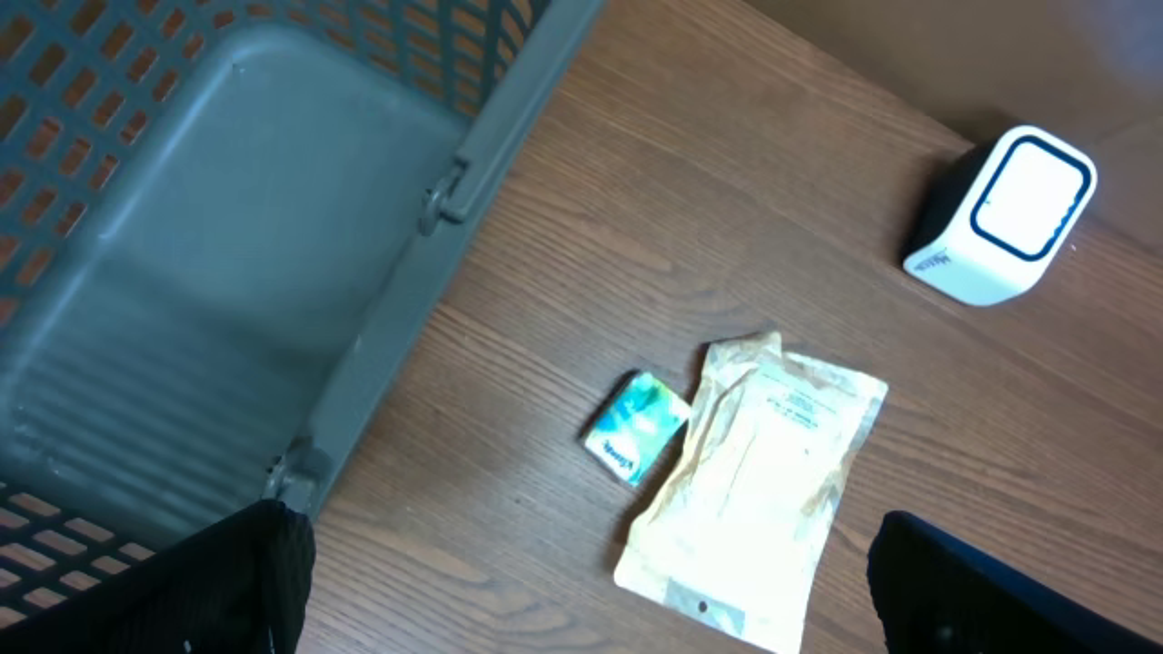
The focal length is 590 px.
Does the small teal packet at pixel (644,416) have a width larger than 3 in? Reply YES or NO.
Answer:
NO
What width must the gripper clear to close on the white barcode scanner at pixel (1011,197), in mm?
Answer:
103 mm
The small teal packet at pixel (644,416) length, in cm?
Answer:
7.3 cm
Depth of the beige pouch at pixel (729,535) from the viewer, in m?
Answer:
0.436 m
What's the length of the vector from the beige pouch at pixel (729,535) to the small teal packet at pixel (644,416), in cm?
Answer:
10.8 cm
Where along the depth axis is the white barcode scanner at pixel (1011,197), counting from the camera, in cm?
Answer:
45.9 cm
